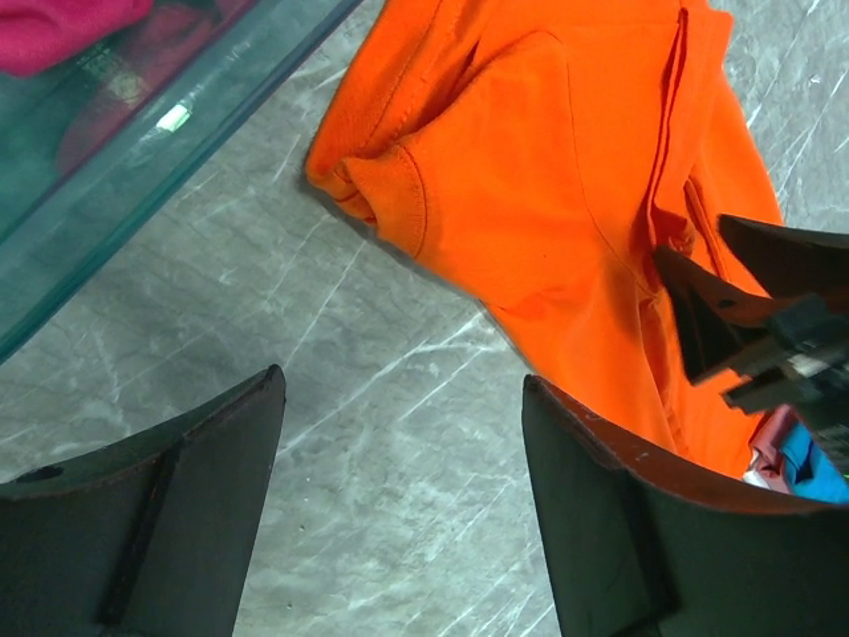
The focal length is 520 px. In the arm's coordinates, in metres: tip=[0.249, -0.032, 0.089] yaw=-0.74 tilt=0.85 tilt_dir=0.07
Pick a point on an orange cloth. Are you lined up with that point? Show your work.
Orange cloth: pixel (523, 142)
Spot straight below the gripper: (286, 316)
Error right in the picture ≈ 0.107 m
Error up in the picture ≈ 0.069 m
Picture right, in the arm's axes = (cos(yaw), sin(yaw)) = (cos(-0.74), sin(-0.74)) = (0.738, -0.674)
Picture up, in the arm's axes = (-sin(yaw), cos(yaw)) = (0.674, 0.738)
Move = error right * picture right + error up * picture up = 0.107 * (0.738, -0.674) + 0.069 * (0.674, 0.738) = (0.125, -0.021) m
New position = tip + move = (0.249, -0.032) + (0.125, -0.021) = (0.374, -0.053) m
Length of the move = sqrt(0.125^2 + (-0.021)^2) = 0.127 m
Lined up (within 0.02 m)? 0.127 >= 0.02, so no
